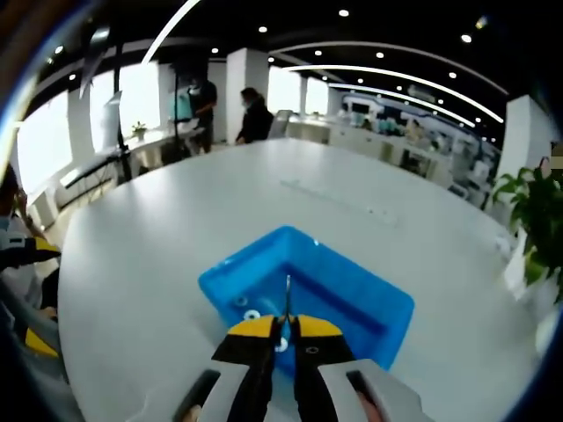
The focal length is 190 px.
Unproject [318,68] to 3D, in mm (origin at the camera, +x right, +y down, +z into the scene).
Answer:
(892, -4061, 3531)

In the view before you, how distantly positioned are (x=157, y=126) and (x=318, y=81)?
4826 millimetres

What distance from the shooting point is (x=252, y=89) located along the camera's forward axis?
157.4 centimetres

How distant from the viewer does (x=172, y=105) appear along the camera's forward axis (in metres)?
1.23

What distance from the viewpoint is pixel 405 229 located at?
12.73 inches

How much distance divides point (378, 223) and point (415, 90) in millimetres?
5338

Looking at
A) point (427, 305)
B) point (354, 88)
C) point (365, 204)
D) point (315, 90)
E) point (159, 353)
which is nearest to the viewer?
point (159, 353)

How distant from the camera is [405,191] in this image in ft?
1.61

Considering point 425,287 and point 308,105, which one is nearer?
point 425,287

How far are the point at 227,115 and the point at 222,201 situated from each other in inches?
158.67

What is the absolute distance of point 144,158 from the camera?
7.028 feet

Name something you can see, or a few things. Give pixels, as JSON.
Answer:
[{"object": "tweezers", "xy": [288, 298]}]

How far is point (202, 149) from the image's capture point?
2.22m

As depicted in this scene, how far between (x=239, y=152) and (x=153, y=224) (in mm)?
509

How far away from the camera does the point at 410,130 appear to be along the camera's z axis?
354.5cm

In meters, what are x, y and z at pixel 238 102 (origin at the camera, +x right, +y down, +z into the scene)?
(-0.907, -2.463, 3.117)

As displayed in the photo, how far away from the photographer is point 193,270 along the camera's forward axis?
0.22 meters

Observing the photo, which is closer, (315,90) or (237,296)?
(237,296)
